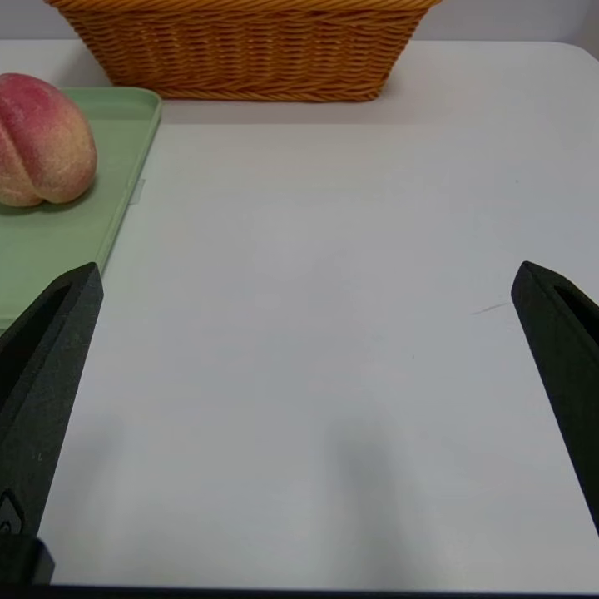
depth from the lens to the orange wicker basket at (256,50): 41.1 cm
